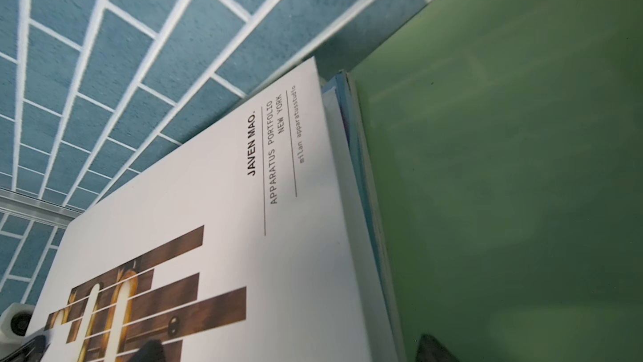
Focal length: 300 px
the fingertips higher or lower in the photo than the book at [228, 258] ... lower
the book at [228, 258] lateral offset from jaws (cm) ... 2.8 left
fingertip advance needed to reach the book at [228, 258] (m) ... 0.055
